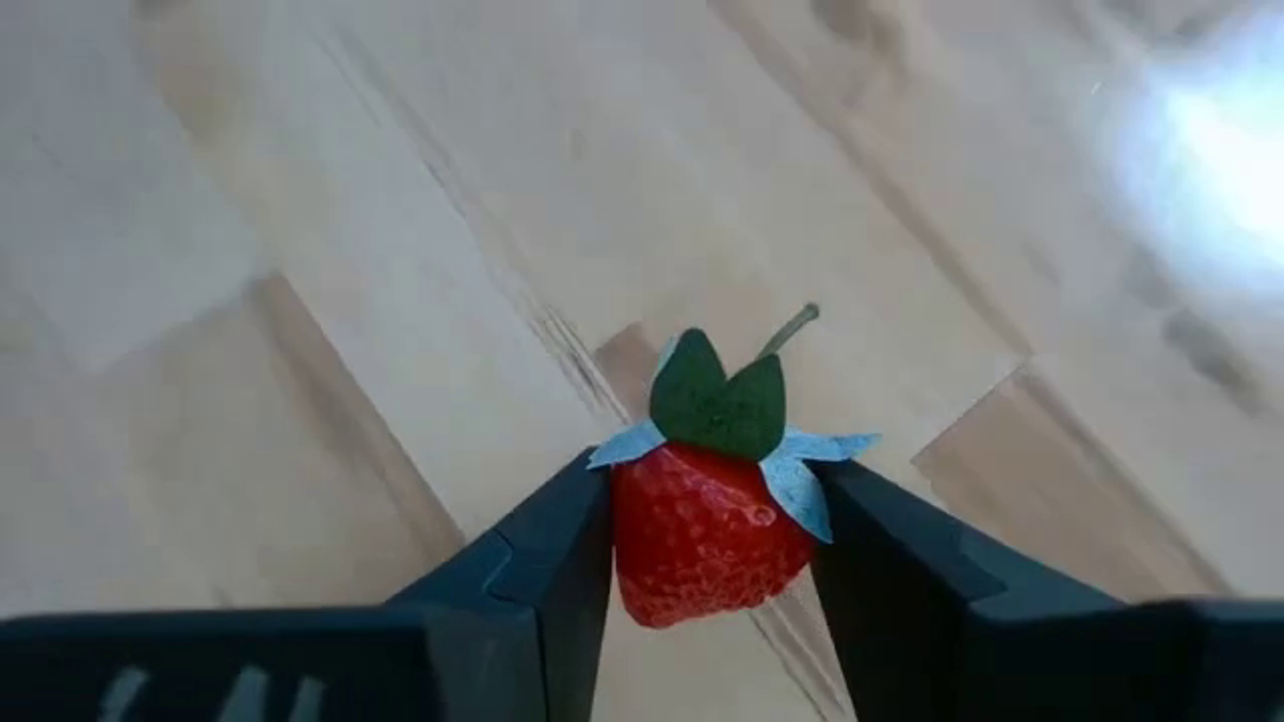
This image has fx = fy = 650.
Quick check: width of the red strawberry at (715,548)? 2.3 cm
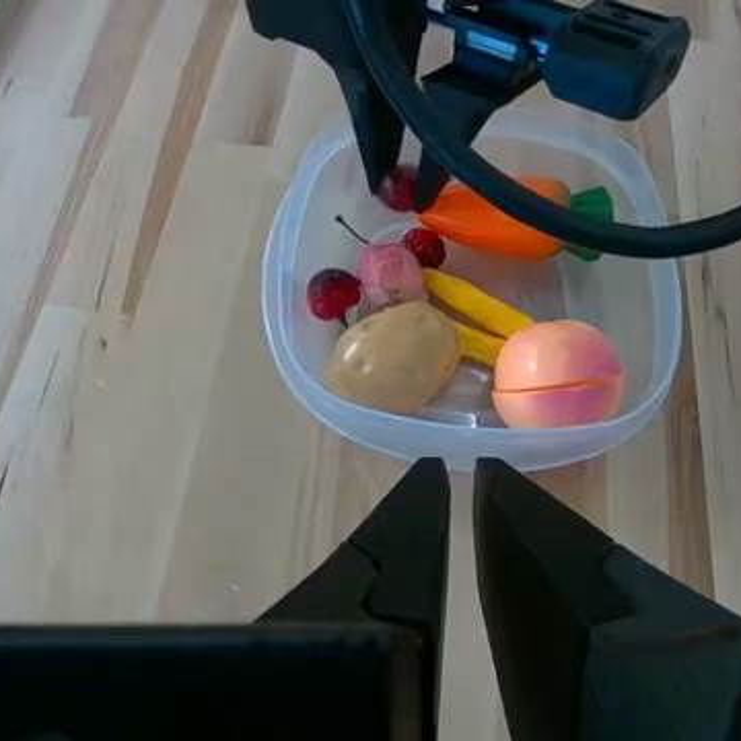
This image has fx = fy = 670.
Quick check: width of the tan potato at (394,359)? 4.6 cm
